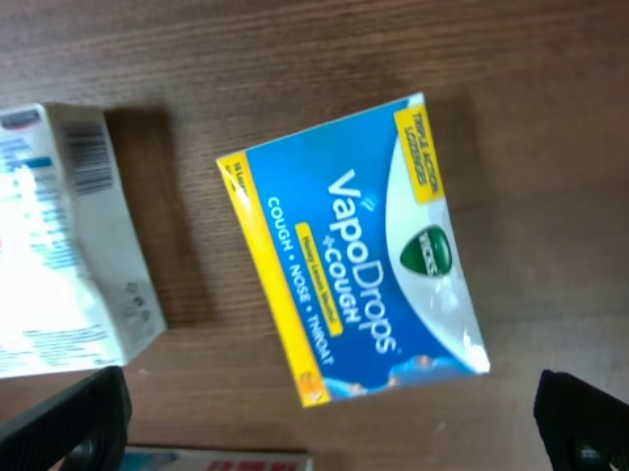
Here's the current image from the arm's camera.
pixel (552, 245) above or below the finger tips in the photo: above
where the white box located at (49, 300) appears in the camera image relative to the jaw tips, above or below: above
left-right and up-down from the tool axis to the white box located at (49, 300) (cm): left 11.6, then down 2.2
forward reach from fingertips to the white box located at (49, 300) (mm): 68
